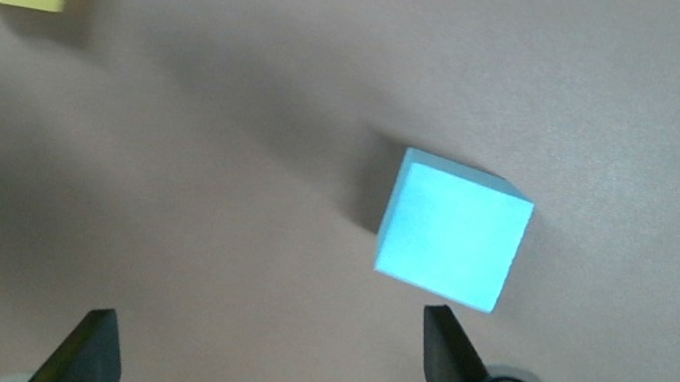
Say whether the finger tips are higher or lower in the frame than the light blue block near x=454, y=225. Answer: lower
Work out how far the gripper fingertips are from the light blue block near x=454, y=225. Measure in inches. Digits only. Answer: 4.8
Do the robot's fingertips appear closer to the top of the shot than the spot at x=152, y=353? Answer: yes
